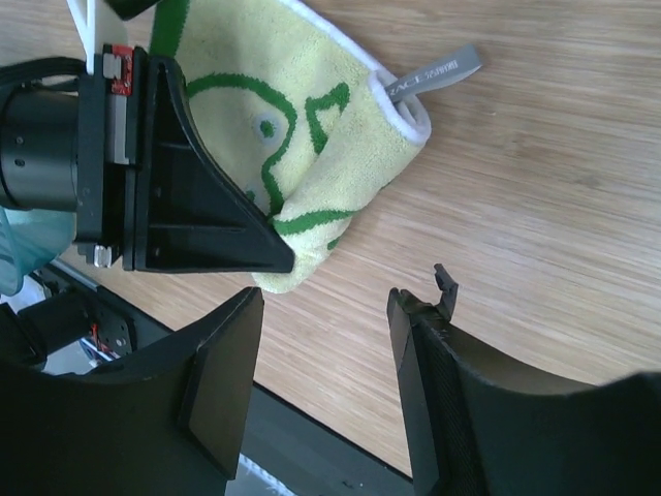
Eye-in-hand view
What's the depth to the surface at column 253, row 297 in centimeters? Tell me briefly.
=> Close to 13.2 cm.
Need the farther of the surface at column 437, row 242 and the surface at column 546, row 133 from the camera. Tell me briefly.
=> The surface at column 437, row 242 is further away.
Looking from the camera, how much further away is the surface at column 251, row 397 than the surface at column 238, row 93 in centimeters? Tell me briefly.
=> 12.8 cm more distance.
